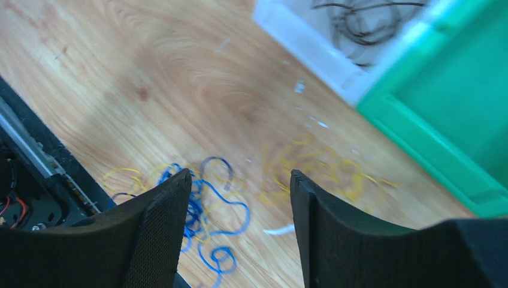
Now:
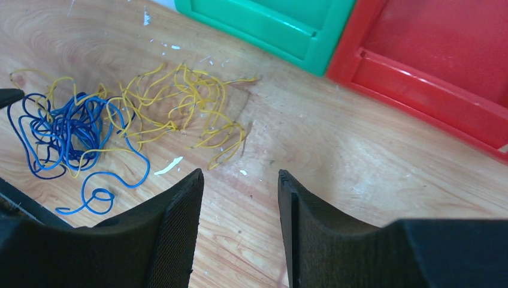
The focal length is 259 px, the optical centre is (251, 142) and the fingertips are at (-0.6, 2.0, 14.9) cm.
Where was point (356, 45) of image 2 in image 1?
out of view
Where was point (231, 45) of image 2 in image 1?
[380, 144]
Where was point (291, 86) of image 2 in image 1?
[429, 201]
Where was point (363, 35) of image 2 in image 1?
out of view
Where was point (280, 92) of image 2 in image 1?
[416, 202]
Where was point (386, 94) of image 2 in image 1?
out of view
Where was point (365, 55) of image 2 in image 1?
out of view
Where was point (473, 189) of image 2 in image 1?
out of view
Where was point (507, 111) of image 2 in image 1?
out of view
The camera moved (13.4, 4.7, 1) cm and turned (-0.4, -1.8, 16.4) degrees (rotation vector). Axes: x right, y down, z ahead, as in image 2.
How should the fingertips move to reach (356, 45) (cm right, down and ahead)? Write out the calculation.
Same point in image 1: out of view, so can't triangulate
Estimated depth ≈ 13.8 cm
Right of the camera = (x − centre x) × depth ÷ focal length = (356 − 251) × 13.8 ÷ 259 = 5.6 cm
Down from the camera = (y − centre y) × depth ÷ focal length = (45 − 142) × 13.8 ÷ 259 = -5.2 cm
From the fingertips = (right, down, depth) − fingertips = (5.6, -5.2, 13.8) − (-0.6, 2.0, 14.9) = (6.2, -7.2, -1.1) cm
Between the fingers? no
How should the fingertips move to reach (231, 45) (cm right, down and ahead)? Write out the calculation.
Same point in image 1: (380, 144)
Lens distortion: small
Without the rotation = (380, 144) rotated by (0.4, 1.8, -16.4) degrees = (385, 104)
Parallax in x = 385 − 231 = 154 px
Pixels from centre = 385 − 251 = 134 px
Depth = (focal length × move right − pixels from centre × move ahead) ÷ parallax = (259 × 13.4 − 134 × 1) ÷ 154 = (3470.6 − 134) ÷ 154 = 3336.6 ÷ 154 = 21.7 cm
Right of the camera = (x − centre x) × depth ÷ focal length = (231 − 251) × 21.7 ÷ 259 = -1.7 cm
Down from the camera = (y − centre y) × depth ÷ focal length = (45 − 142) × 21.7 ÷ 259 = -8.1 cm
From the fingertips = (right, down, depth) − fingertips = (-1.7, -8.1, 21.7) − (-0.6, 2.0, 14.9) = (-1.1, -10.1, 6.8) cm
Between the fingers? no
